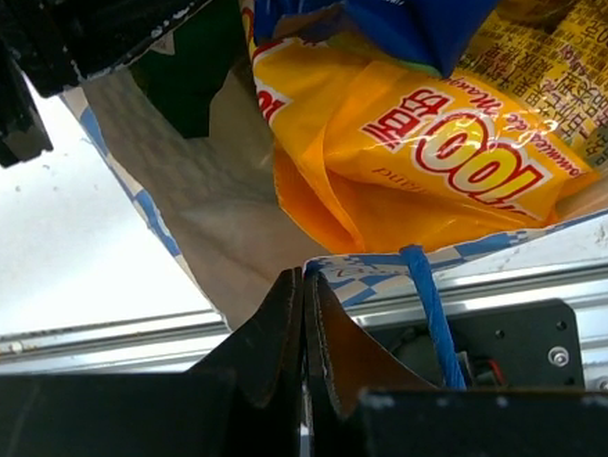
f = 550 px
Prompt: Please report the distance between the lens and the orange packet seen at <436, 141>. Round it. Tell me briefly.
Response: The distance from the camera to the orange packet seen at <436, 141> is 13 cm.

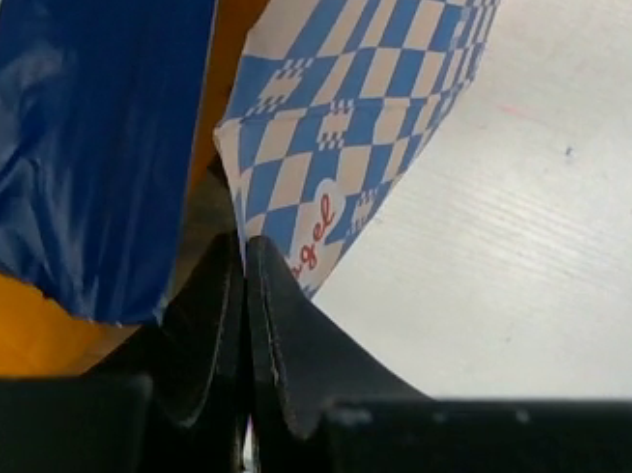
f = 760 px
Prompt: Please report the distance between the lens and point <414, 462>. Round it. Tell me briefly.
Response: The distance from the camera to point <414, 462> is 3 cm.

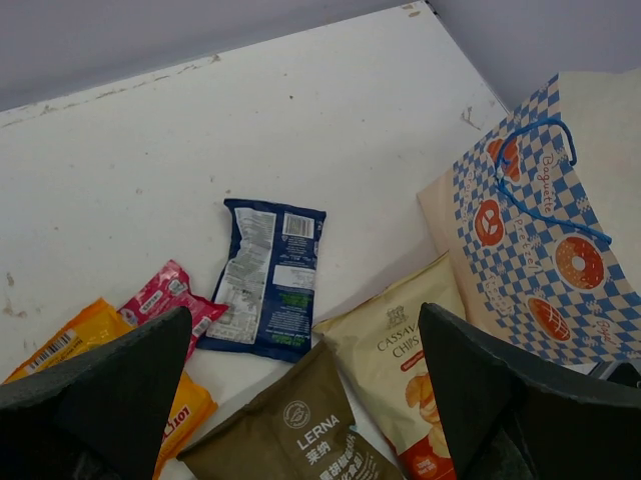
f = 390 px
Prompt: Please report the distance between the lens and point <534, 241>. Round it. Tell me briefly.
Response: The distance from the camera to point <534, 241> is 37 cm.

